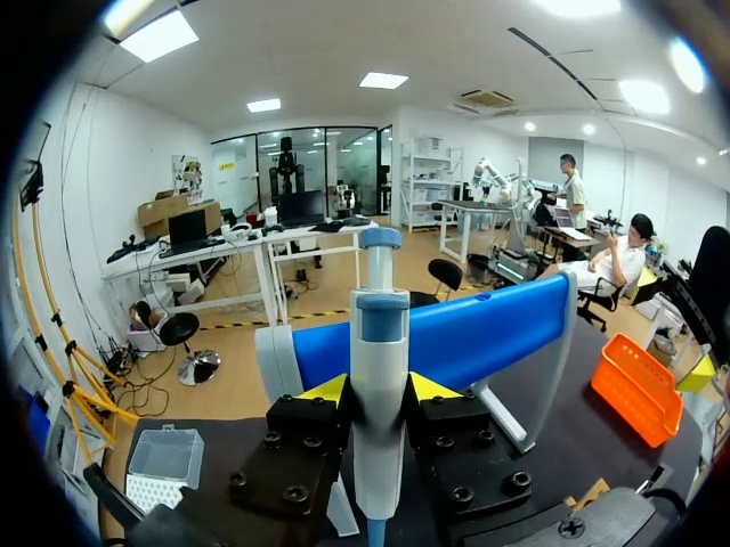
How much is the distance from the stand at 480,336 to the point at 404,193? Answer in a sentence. The stand at 480,336 and the point at 404,193 sit about 4.70 m from each other.
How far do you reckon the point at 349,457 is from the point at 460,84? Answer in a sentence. A string stretched from the point at 349,457 to the point at 460,84 would measure 4.03 m.
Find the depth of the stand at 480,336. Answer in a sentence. The photo places the stand at 480,336 at a depth of 0.16 m.
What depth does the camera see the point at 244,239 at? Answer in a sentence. From the viewpoint of this photo, the point at 244,239 is 1.39 m away.
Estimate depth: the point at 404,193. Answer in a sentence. The distance between the lens and the point at 404,193 is 4.47 m.
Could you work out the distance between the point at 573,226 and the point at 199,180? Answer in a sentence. From the point at 573,226 to the point at 199,180 it is 5.96 m.
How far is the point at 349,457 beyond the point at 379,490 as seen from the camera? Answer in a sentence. Along the optical axis, the point at 349,457 is offset behind the point at 379,490 by 0.20 m.
